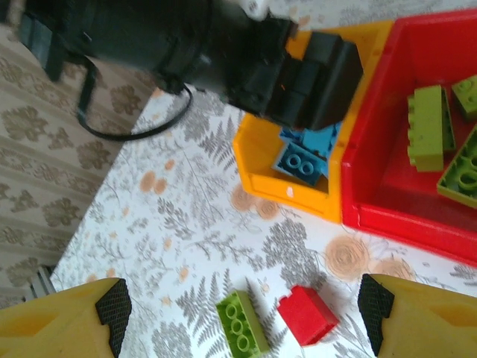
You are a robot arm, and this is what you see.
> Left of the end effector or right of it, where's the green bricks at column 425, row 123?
Right.
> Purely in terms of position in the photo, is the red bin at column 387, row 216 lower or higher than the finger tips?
Higher.
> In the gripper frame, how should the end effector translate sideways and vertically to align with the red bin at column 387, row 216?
Right by 115 millimeters; down by 51 millimeters.
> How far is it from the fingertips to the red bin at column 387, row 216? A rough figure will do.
About 176 millimeters.
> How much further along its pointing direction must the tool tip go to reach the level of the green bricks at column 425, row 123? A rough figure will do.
About 158 millimeters.
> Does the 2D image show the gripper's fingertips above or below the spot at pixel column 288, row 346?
Above.
